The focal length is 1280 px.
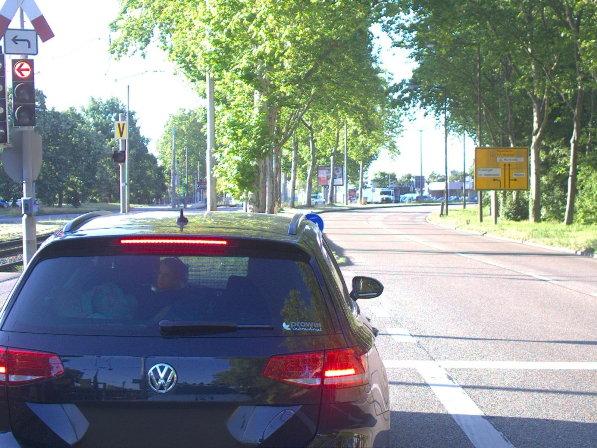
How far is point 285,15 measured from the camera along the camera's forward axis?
34.2 m

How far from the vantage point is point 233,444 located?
473cm

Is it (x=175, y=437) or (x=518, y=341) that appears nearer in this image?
(x=175, y=437)

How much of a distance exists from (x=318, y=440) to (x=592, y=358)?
325 inches

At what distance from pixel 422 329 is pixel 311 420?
1051 cm

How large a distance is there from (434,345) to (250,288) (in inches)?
340

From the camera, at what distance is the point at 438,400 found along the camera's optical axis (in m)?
9.75

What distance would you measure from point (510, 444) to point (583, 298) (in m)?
12.7

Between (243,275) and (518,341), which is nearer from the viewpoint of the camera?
(243,275)

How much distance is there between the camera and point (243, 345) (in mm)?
4765

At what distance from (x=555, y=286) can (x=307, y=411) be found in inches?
749

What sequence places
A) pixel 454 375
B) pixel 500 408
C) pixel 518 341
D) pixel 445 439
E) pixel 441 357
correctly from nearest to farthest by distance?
pixel 445 439, pixel 500 408, pixel 454 375, pixel 441 357, pixel 518 341

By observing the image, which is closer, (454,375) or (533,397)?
(533,397)

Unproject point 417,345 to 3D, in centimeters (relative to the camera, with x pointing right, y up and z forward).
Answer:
(125, -126, 1343)

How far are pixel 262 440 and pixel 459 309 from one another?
13.5 metres

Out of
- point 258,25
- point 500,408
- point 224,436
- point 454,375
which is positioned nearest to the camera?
point 224,436

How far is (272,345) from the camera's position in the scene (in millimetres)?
4765

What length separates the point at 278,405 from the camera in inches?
187

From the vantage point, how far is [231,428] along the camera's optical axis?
188 inches

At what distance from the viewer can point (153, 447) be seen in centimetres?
473

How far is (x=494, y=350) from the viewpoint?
42.5ft

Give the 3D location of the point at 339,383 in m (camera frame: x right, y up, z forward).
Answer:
(0.16, -0.60, 4.90)

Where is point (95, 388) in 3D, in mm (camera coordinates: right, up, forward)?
(-748, -603, 4707)
